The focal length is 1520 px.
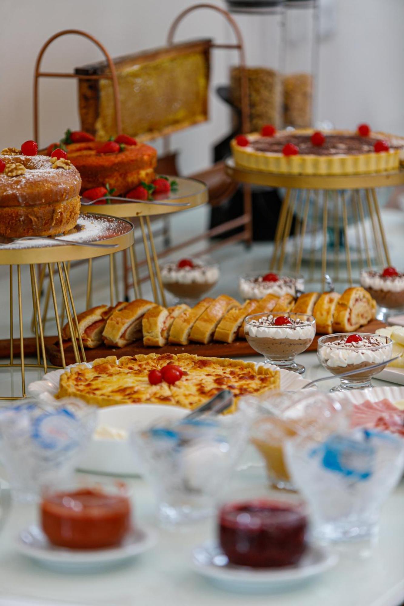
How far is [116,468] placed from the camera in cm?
296

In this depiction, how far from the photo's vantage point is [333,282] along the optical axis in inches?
268

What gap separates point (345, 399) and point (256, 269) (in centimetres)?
449

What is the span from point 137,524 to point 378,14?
9454mm

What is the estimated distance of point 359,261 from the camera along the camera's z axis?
24.0 feet

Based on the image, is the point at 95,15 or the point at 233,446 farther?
the point at 95,15

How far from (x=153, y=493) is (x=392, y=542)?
0.43 meters

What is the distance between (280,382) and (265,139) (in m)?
3.05

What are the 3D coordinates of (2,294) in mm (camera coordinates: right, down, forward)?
(-845, -35, 6431)

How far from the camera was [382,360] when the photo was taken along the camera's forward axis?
3870 mm

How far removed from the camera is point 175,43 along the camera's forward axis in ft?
26.3

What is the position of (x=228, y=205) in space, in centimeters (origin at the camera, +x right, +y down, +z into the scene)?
(15, -54, 847)

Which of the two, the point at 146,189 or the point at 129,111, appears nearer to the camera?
the point at 146,189

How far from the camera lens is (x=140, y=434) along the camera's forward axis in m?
2.46

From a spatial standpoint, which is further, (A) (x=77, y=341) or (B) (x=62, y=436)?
(A) (x=77, y=341)

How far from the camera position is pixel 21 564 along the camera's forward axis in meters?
2.49

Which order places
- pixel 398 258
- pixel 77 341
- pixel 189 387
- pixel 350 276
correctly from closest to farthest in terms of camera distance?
pixel 189 387 < pixel 77 341 < pixel 350 276 < pixel 398 258

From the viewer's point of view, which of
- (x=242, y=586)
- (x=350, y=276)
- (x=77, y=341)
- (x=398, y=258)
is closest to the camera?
(x=242, y=586)

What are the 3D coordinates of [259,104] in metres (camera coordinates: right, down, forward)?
(0.30, -1.04, 7.94)

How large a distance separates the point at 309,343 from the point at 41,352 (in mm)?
995

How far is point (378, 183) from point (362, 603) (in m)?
3.43

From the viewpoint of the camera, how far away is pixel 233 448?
2501mm

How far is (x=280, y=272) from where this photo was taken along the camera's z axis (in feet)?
18.9
